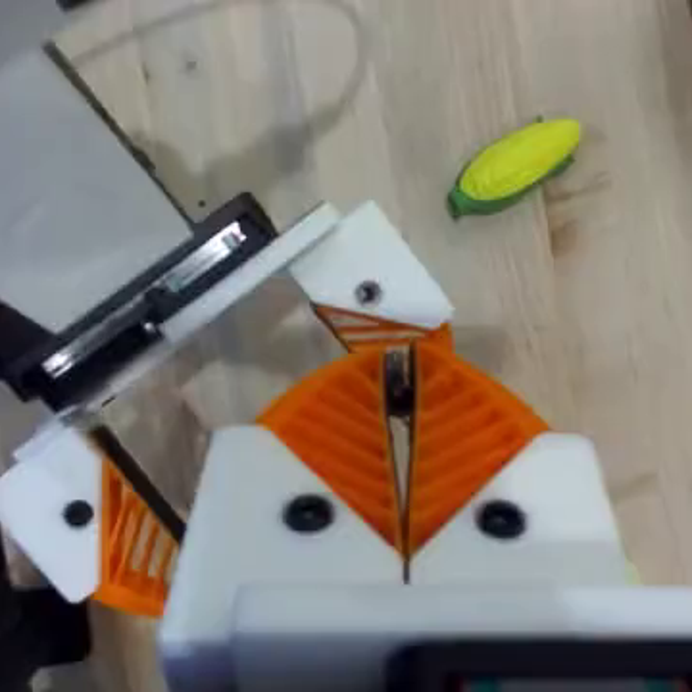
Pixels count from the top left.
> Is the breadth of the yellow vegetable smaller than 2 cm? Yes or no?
no
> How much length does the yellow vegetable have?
about 9.0 cm
